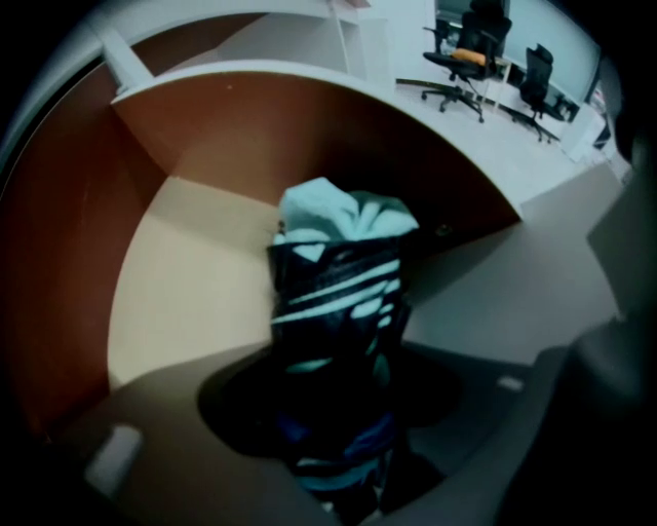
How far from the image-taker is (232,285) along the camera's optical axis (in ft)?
0.333

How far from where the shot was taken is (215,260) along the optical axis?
0.101 meters

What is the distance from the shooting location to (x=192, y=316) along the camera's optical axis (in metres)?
0.089

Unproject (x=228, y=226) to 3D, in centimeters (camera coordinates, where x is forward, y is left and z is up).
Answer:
(10.9, 8.1, 2.9)

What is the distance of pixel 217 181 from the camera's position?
103 mm

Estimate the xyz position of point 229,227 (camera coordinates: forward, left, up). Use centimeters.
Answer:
(10.9, 8.0, 2.9)

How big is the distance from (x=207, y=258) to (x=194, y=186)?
7.5 cm

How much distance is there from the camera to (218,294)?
0.319 feet

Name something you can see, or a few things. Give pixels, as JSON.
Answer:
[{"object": "folded black umbrella", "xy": [335, 298]}]

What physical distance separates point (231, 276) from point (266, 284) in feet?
0.087

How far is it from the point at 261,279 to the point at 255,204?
64 millimetres

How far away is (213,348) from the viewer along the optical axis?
91 mm

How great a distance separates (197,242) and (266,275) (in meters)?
0.063

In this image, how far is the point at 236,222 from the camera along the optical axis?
4.42 inches

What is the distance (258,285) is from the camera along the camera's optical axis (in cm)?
10.7
